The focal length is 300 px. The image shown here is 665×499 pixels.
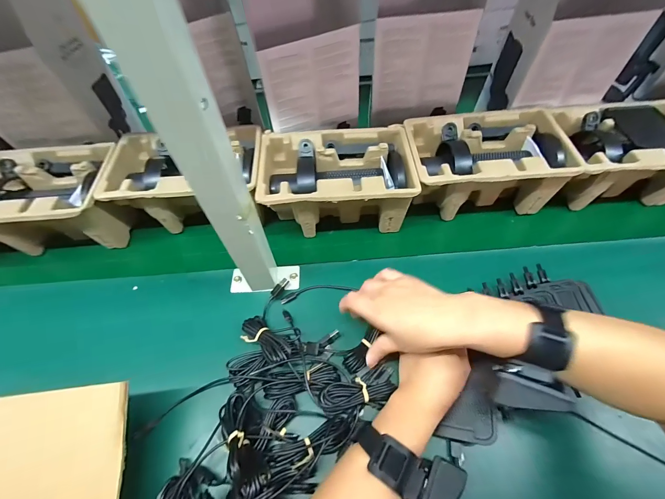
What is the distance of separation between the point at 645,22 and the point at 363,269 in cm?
51.5

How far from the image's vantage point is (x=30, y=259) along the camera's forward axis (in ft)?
1.671

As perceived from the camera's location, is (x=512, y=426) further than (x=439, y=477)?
Yes

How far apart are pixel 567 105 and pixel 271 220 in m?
0.516

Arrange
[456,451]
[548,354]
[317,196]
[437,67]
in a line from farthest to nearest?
1. [437,67]
2. [317,196]
3. [456,451]
4. [548,354]

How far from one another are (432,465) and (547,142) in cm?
46.3

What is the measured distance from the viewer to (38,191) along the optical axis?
0.480 metres

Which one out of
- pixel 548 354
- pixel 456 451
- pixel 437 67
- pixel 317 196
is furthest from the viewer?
pixel 437 67

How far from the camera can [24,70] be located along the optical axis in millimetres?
454

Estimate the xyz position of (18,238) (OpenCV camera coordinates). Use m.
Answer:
(-0.480, -0.016, 0.461)

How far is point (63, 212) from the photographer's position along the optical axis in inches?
15.86

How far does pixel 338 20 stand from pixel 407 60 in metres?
0.145

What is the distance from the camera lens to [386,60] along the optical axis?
18.31 inches

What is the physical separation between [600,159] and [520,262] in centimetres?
17.8

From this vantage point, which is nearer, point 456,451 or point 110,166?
point 456,451

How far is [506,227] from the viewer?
0.516 meters

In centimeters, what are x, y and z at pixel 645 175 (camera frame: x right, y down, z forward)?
(50.5, -11.9, 48.6)

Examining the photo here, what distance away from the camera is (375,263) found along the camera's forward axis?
483 mm

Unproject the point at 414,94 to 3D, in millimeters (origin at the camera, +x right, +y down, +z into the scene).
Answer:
(140, -264, 513)

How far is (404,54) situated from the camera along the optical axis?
462 mm

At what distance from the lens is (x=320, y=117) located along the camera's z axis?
0.494 m

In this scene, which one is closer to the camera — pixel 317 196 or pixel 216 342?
pixel 317 196

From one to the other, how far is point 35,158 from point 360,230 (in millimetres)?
522
